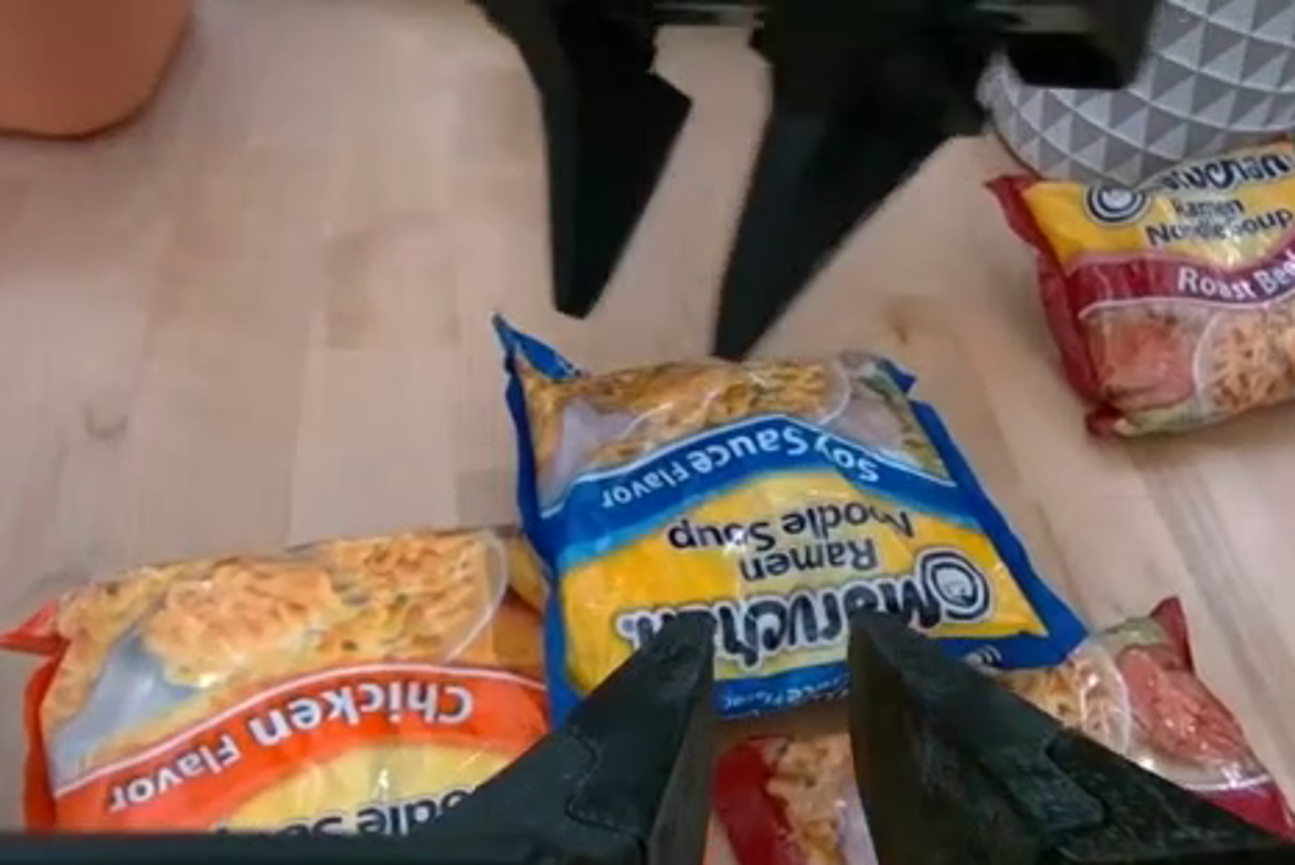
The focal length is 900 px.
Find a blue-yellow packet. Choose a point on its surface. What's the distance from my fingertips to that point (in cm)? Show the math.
Where the fingertips would meet: at (787, 667), depth ≈ 11.0 cm
Blue-yellow packet: at (768, 529), depth ≈ 21.4 cm
Ahead = object depth − fingertip depth = 21.4 − 11.0 = 10.4 cm
Right of the fingertips ≈ 0.5 cm
Down from the fingertips ≈ -1.4 cm
Straight-line distance = √(ahead² + right² + down²) = √(10.4² + 0.5² + (-1.4)²) = 10.5 cm
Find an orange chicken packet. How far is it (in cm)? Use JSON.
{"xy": [282, 668], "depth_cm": 19.2}
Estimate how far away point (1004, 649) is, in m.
0.221
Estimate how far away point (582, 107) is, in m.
0.228
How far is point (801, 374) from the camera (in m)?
0.242
